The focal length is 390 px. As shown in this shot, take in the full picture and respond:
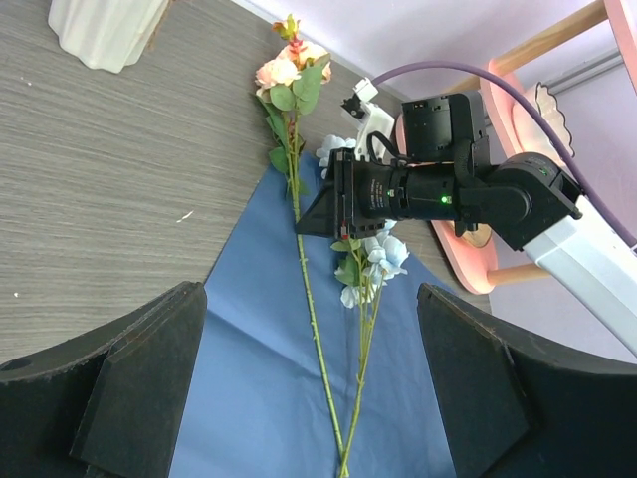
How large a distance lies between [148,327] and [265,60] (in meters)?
0.530

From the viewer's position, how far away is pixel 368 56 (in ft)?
2.335

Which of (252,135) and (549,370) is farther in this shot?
(252,135)

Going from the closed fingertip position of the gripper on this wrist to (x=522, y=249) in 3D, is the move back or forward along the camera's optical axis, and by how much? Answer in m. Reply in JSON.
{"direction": "forward", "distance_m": 0.189}

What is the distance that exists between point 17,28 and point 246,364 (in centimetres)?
37.8

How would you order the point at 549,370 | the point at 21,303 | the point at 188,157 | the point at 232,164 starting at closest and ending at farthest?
the point at 549,370 < the point at 21,303 < the point at 188,157 < the point at 232,164

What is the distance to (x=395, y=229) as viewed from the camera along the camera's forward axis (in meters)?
0.656

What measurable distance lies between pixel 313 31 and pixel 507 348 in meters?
0.675

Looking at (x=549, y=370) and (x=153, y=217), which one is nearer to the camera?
(x=549, y=370)

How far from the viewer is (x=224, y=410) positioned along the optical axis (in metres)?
0.384

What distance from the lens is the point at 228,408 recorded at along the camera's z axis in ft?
1.269

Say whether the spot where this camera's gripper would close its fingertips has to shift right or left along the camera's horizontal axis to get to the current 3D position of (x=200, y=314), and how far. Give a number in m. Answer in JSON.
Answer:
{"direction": "left", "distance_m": 0.040}

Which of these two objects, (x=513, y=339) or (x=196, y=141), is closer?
(x=513, y=339)

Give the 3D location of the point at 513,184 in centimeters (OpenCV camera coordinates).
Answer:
(16.3, -4.8, 32.7)

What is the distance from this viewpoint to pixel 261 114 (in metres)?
0.518

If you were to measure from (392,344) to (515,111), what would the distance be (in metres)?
0.403

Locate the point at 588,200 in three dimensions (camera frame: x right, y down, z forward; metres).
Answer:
(0.234, -0.035, 0.336)

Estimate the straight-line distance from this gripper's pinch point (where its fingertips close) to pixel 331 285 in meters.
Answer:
0.378

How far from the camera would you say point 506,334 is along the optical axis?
9.0 cm

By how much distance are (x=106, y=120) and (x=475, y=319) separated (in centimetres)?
39.6

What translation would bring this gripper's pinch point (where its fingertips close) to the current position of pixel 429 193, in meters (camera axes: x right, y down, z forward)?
(0.109, -0.064, 0.225)

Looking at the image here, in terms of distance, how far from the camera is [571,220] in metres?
0.311

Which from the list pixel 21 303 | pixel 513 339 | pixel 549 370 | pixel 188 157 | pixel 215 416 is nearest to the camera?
pixel 549 370

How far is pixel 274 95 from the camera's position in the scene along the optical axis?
50.1 centimetres

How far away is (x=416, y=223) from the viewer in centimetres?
70.8

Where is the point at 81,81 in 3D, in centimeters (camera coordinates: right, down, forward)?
(-22.8, -15.3, 37.0)

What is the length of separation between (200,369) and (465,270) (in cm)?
52.7
